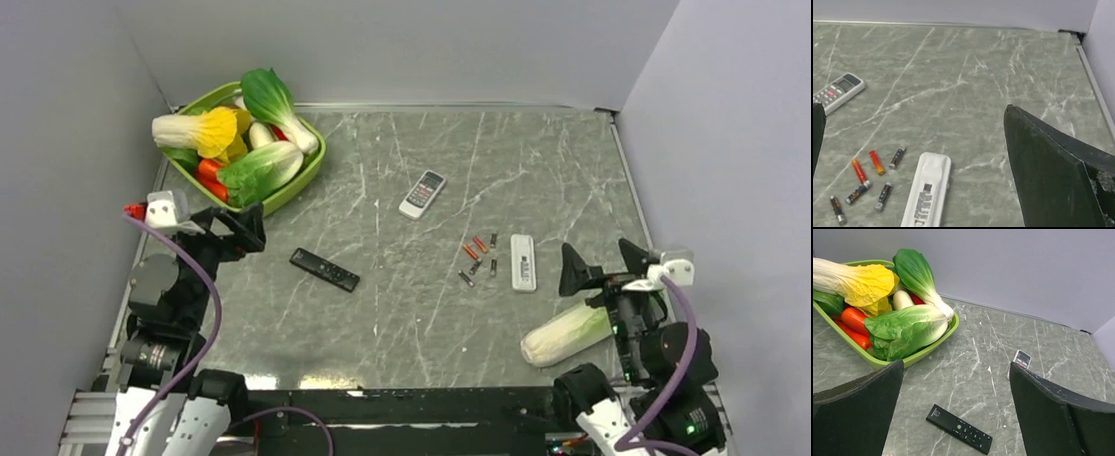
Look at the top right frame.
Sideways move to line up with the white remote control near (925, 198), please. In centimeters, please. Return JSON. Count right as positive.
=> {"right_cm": 0.8}
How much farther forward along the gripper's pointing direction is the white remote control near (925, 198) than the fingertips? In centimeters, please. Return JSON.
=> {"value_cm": 6.2}
